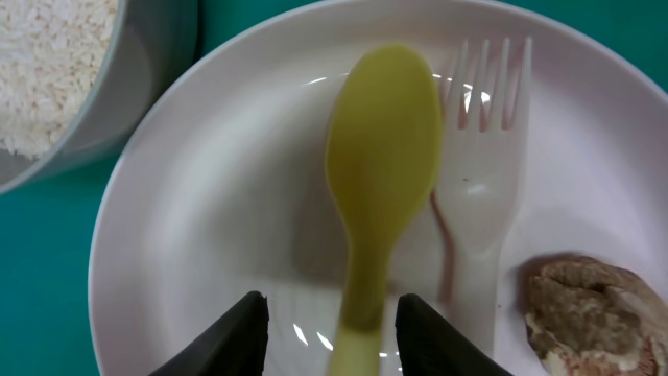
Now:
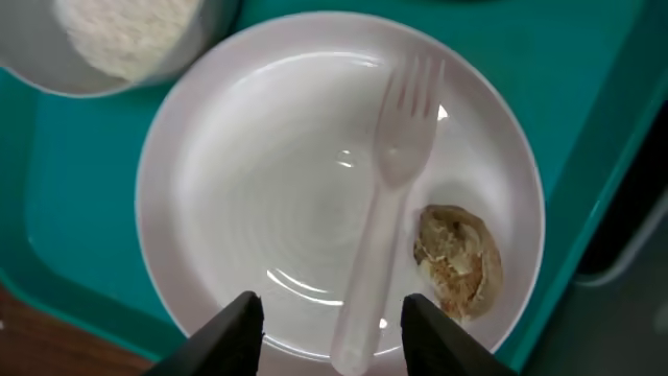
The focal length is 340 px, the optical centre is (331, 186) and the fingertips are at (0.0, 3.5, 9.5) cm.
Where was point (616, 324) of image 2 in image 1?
out of view
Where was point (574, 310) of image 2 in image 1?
out of view
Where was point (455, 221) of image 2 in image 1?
[596, 285]
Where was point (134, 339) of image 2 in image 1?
out of view
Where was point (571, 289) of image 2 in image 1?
out of view
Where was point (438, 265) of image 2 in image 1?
[580, 357]
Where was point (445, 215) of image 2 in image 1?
[574, 277]
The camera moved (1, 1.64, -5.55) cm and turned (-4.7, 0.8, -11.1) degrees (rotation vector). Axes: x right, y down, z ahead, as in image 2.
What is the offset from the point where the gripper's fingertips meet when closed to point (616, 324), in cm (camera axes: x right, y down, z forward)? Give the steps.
In image 1: out of view, so can't triangulate
Depth by eye ≈ 12.3 cm
Right of the camera ≈ 10.5 cm
Down from the camera ≈ 5.1 cm
From the fingertips = (right, down, depth) − fingertips = (10.5, 5.1, 12.3) − (0.0, 3.5, 9.5) = (10.5, 1.6, 2.8) cm
Is that point where the fingertips would close? no
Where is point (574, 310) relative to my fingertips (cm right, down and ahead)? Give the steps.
In image 1: out of view, so can't triangulate
Depth by eye ≈ 14.0 cm
Right of the camera ≈ 10.2 cm
Down from the camera ≈ 5.2 cm
From the fingertips = (right, down, depth) − fingertips = (10.2, 5.2, 14.0) − (0.0, 3.5, 9.5) = (10.2, 1.7, 4.5) cm
Is that point where the fingertips would close? no
